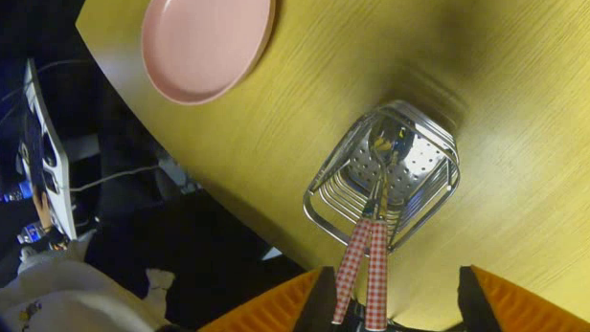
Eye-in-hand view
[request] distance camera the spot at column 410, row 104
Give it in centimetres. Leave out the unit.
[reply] 24.8
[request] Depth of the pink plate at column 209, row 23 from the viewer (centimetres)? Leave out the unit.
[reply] 31.9
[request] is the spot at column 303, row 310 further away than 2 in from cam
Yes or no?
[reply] Yes.
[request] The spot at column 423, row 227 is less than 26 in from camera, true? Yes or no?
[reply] Yes.
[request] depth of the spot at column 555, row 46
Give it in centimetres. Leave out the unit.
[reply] 17.2
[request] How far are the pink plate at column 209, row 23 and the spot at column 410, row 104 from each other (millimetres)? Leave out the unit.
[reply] 249
